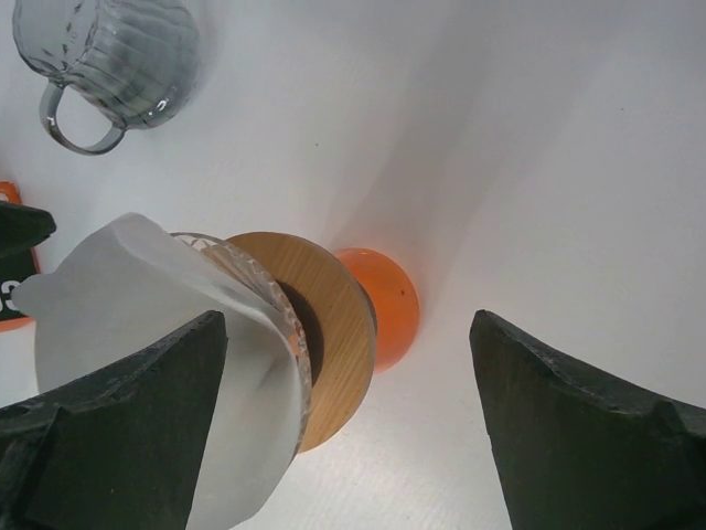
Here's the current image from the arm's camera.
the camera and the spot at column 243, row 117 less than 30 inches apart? Yes
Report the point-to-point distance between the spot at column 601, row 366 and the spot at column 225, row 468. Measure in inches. Approximately 9.6 inches
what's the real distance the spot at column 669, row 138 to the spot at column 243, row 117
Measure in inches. Approximately 11.5 inches
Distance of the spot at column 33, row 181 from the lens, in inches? Approximately 17.7 inches
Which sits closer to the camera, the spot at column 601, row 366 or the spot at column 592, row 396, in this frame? The spot at column 592, row 396
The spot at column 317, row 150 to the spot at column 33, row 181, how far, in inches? Approximately 11.6 inches
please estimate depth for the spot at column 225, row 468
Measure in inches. Approximately 5.6 inches
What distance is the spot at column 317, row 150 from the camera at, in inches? Approximately 13.9 inches
